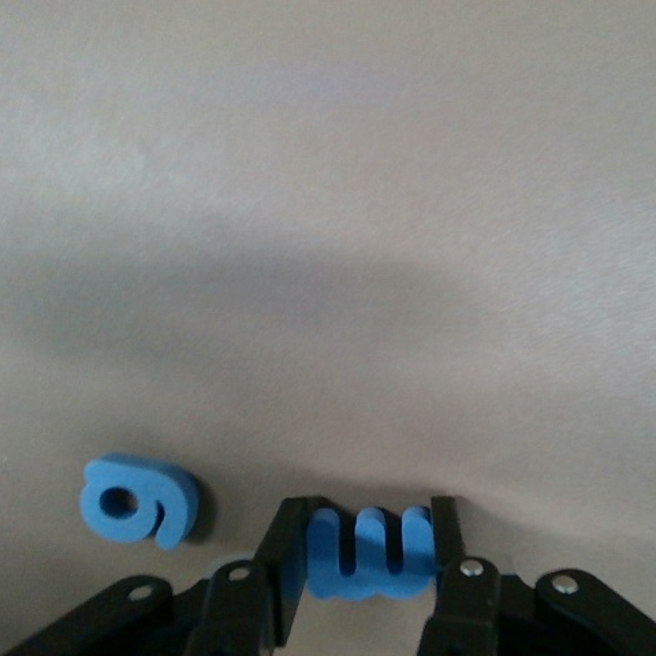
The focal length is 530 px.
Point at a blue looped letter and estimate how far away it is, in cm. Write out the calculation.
Pixel: (138, 499)
Endpoints: (80, 492), (196, 510)
Size in the image = sqrt((196 - 80)^2 + (510 - 492)^2) = 117 px
Physical size: about 3.4 cm
Distance = focal length * physical size / size in the image = 530 * 3.4 / 117 = 15.4 cm
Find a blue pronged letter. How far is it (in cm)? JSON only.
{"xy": [368, 554], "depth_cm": 14.5}
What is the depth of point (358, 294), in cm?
15.4
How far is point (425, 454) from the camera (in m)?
0.156
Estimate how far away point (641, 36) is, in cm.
14.6
